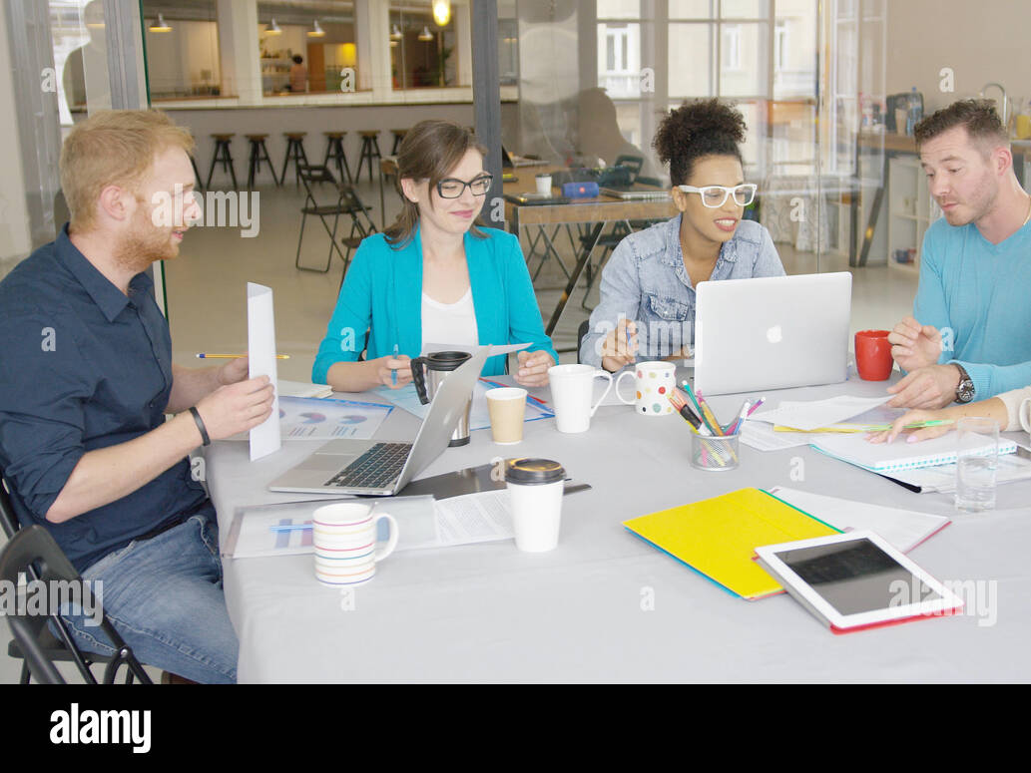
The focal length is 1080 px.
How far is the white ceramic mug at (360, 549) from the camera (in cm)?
142.6
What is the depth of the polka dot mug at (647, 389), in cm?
223.2
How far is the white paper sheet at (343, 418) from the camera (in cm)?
224.0
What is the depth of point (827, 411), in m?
2.209
